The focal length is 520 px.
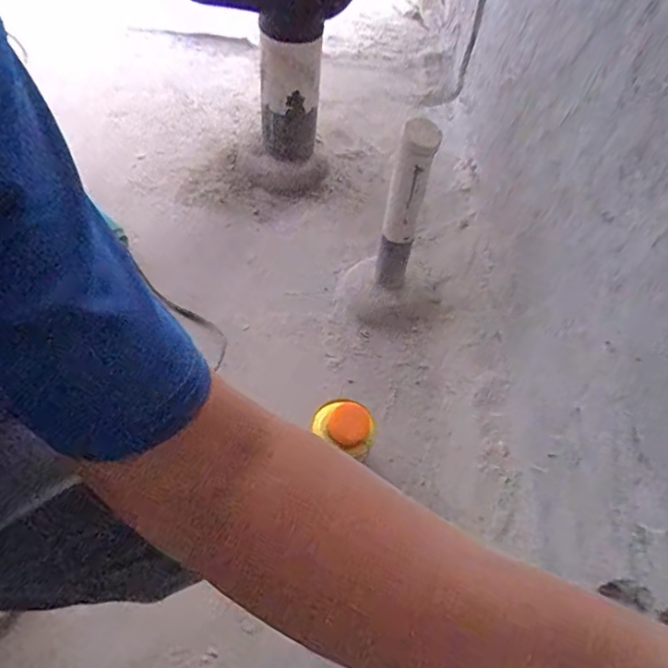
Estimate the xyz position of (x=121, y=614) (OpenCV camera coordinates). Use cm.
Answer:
(-23.6, 31.0, 57.3)

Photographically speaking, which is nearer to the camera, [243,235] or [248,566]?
[248,566]

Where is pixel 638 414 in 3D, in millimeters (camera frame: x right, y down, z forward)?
(261, 69, 443)

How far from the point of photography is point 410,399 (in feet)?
2.545

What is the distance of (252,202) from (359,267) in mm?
277

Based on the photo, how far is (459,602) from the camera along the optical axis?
0.243 meters

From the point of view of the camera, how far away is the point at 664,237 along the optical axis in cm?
43.0

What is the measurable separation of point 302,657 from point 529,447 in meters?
0.355

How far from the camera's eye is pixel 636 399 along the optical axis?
446mm

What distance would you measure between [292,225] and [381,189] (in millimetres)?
261

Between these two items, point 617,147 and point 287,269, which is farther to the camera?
point 287,269

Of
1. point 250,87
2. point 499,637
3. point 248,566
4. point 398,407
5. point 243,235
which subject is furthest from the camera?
point 250,87

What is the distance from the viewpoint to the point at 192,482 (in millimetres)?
263

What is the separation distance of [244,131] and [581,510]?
103.1 cm

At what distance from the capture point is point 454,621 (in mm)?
242

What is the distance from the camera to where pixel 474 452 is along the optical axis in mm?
694

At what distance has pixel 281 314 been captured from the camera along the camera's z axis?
34.22 inches

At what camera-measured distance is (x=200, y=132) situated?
3.761 feet

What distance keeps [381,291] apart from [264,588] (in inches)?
24.87

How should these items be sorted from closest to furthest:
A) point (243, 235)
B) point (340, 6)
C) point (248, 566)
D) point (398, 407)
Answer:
1. point (248, 566)
2. point (398, 407)
3. point (340, 6)
4. point (243, 235)

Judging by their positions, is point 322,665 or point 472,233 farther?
point 472,233

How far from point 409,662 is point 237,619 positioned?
1.316 feet

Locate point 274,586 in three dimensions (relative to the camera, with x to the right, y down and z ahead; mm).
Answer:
(-30, 126, 258)
